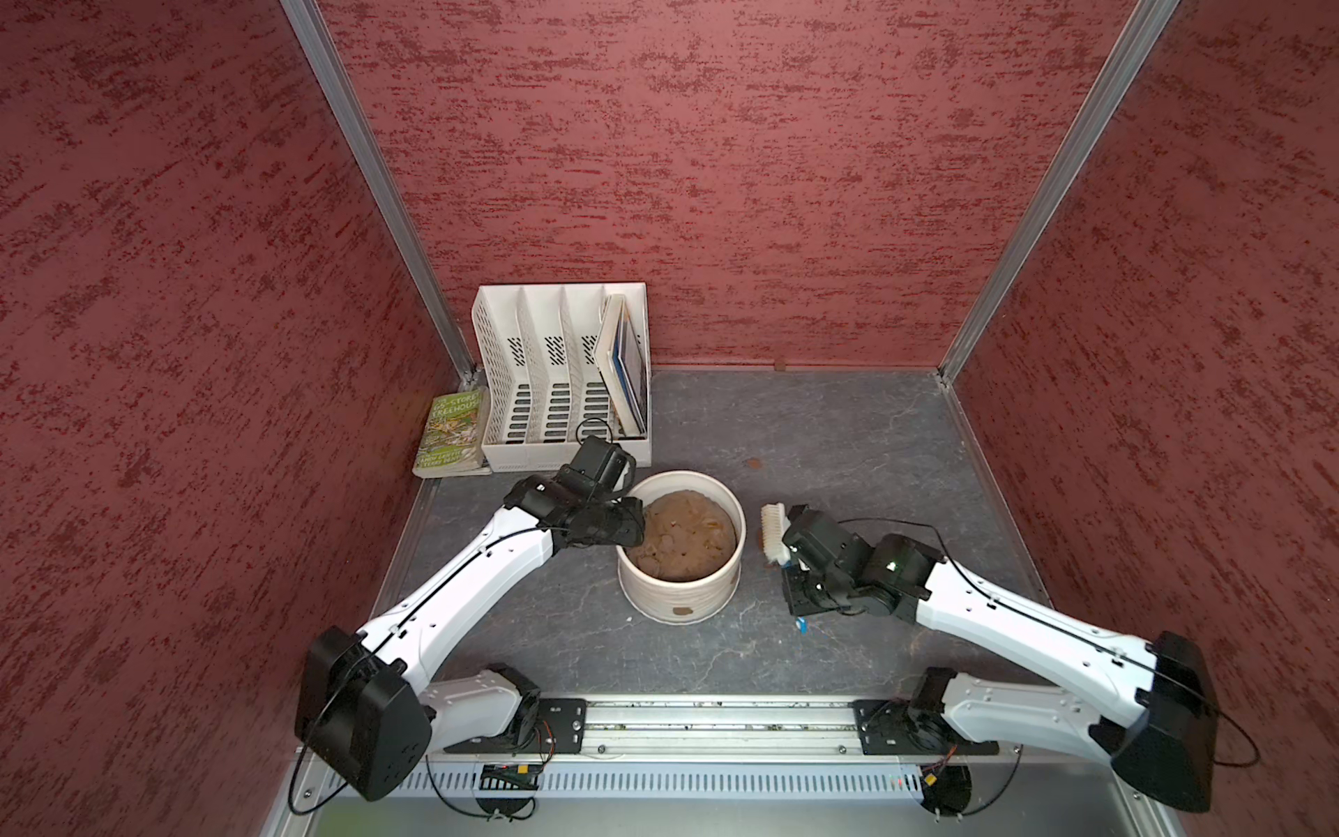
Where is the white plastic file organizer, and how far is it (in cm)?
(542, 393), 117.6 cm
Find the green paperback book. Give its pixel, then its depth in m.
(452, 443), 1.037 m
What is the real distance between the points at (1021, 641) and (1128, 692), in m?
0.076
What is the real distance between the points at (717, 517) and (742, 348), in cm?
52.2
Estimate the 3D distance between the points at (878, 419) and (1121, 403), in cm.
43.7
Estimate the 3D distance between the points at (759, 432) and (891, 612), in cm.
61.2
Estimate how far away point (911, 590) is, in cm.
51.5
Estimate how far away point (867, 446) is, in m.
1.094
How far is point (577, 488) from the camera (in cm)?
61.6
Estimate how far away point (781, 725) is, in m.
0.772
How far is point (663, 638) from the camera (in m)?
0.842
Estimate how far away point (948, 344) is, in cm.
121.9
